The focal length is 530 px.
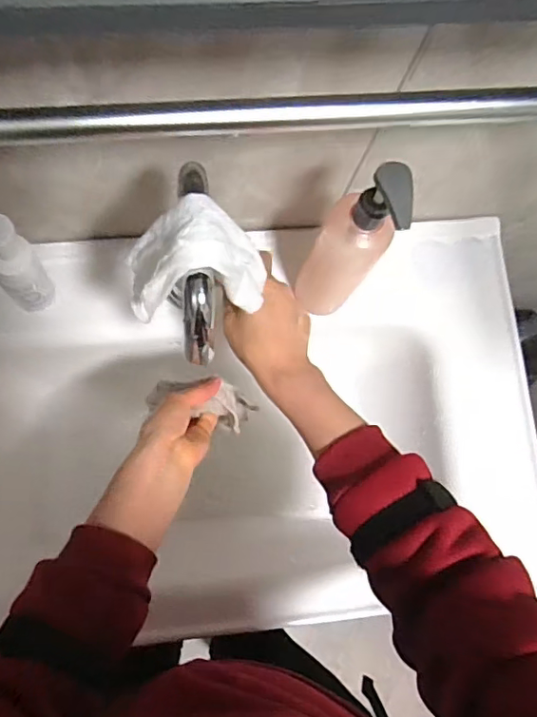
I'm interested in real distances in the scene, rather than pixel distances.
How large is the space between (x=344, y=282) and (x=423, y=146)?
154 millimetres

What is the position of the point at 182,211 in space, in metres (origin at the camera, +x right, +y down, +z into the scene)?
(-0.065, -0.103, 0.400)

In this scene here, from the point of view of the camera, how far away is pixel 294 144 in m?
0.55

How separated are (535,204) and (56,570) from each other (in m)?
0.70

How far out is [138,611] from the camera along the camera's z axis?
362mm

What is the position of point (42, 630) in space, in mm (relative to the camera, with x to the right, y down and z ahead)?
(-151, 181, 318)

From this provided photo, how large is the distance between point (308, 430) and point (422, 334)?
393 millimetres

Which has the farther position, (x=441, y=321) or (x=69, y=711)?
(x=441, y=321)

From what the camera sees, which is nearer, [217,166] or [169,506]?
[169,506]

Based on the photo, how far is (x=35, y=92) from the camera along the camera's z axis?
435mm

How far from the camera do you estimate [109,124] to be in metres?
0.39

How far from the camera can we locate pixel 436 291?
762 millimetres

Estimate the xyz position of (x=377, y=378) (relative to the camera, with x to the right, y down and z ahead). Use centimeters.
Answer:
(16.2, 3.8, 83.6)

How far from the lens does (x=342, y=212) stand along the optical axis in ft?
1.77

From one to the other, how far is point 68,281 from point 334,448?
0.40 m

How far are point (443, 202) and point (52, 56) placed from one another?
473mm

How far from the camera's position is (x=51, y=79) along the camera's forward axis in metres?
0.43

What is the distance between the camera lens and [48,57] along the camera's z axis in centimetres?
41.2

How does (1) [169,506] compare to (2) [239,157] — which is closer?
(1) [169,506]

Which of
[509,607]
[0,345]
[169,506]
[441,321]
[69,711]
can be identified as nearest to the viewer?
[69,711]

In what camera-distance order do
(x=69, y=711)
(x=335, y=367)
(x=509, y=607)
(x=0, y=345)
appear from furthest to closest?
(x=335, y=367) > (x=0, y=345) > (x=509, y=607) > (x=69, y=711)

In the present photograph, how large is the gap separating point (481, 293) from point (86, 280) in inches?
19.51

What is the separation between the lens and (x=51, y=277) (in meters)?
0.62
